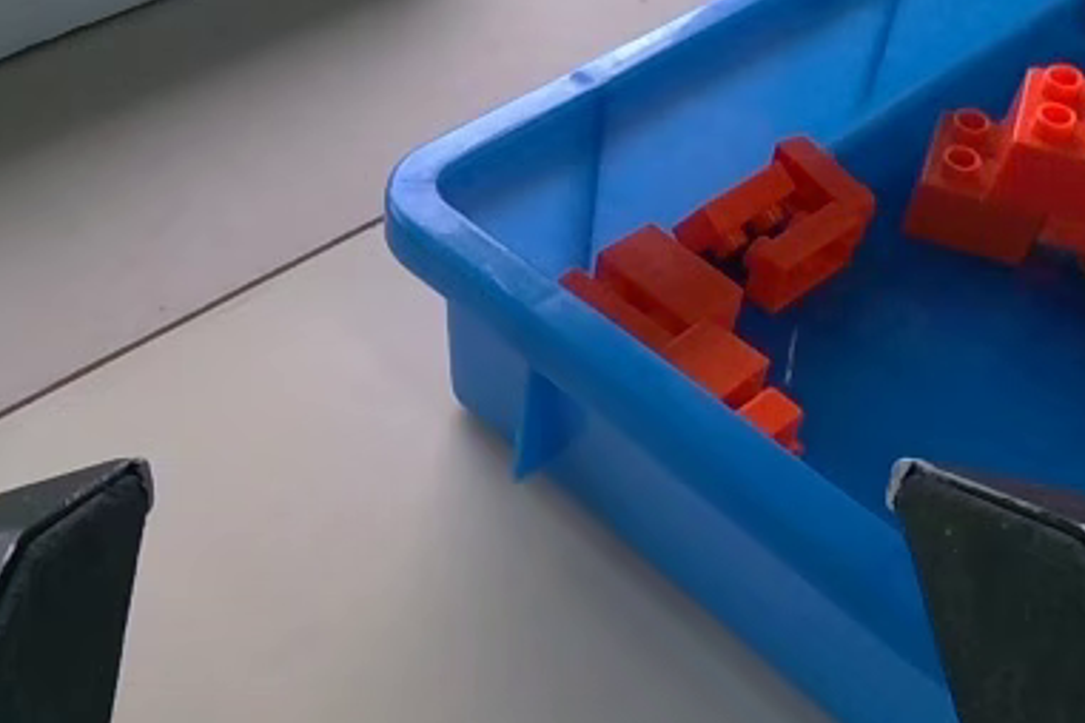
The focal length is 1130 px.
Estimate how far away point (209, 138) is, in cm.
30.4
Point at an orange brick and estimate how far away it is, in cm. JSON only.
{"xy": [650, 268], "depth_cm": 24.2}
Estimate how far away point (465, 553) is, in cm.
22.0
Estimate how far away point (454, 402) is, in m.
0.245
